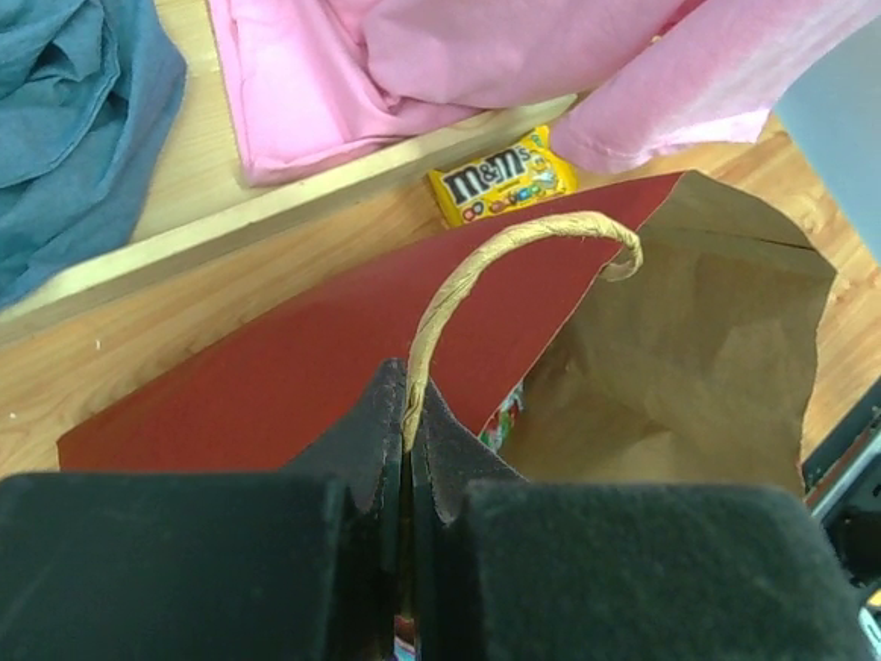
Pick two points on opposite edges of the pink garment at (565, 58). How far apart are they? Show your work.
Actual span ≈ 39.0 cm
Endpoints: (222, 58), (818, 58)
Span in pixels = 818 - 222 = 596 px
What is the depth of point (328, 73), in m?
0.463
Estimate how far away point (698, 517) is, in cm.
3.3
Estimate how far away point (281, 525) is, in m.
0.033
